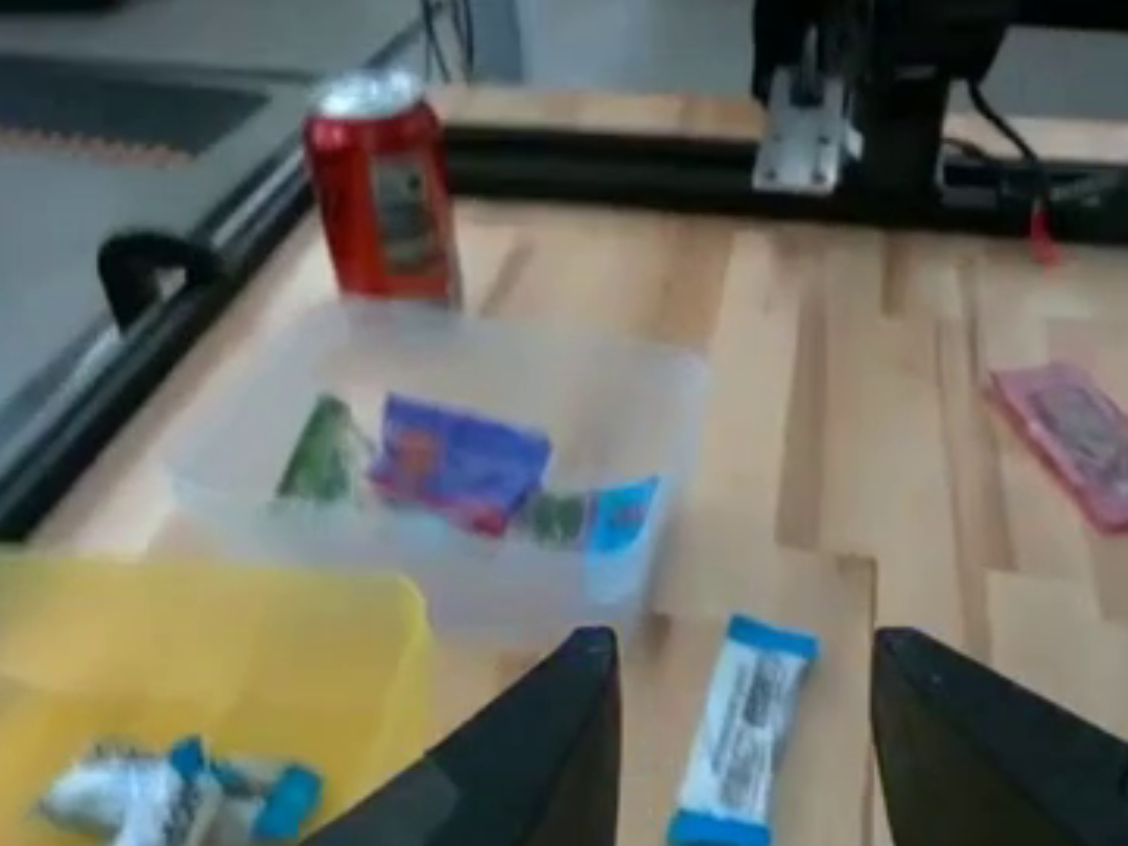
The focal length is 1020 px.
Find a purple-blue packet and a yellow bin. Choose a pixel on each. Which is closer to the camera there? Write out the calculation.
Purple-blue packet: pixel (455, 465), depth ~ 42.7 cm
Yellow bin: pixel (4, 656), depth ~ 36.4 cm
Compare the depths: 36.4 < 42.7
Answer: yellow bin
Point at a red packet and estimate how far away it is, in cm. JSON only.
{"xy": [1120, 468], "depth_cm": 45.8}
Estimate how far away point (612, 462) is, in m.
0.449
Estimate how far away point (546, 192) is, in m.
0.651
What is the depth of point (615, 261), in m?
0.600
